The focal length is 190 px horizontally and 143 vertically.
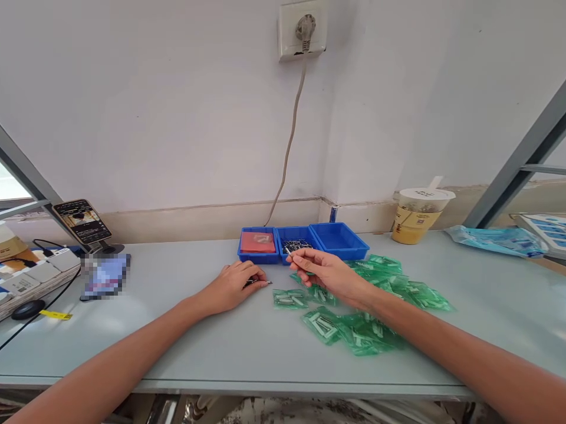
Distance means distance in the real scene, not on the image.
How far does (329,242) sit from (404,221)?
185 mm

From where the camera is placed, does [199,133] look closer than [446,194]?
No

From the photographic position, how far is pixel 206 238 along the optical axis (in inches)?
25.30

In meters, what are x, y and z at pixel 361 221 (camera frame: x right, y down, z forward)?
(0.216, 0.037, 0.596)

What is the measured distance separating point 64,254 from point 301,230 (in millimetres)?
631

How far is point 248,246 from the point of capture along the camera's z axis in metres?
0.45

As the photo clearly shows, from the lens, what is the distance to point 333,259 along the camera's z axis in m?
0.35

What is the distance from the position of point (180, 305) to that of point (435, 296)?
0.44 meters

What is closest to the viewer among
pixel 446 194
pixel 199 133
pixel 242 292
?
pixel 242 292

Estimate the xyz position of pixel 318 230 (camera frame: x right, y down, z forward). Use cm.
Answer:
(9.7, 7.2, 57.7)

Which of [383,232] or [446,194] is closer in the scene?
[446,194]

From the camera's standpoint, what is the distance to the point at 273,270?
0.45 m

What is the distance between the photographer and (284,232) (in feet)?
1.85

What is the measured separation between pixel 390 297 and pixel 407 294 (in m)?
0.11

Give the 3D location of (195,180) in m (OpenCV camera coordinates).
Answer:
(-0.283, -0.139, 0.561)

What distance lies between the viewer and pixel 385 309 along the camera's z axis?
29.9cm

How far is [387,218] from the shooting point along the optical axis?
23.69 inches

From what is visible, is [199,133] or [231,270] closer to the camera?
[231,270]

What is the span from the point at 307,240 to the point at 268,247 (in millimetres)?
144

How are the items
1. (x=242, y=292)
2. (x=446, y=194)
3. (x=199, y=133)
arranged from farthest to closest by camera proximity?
(x=199, y=133)
(x=446, y=194)
(x=242, y=292)

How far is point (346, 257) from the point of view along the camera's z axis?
48.2 cm

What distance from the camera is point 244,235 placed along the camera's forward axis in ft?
1.67

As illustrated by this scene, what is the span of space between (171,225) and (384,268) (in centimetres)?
63.4
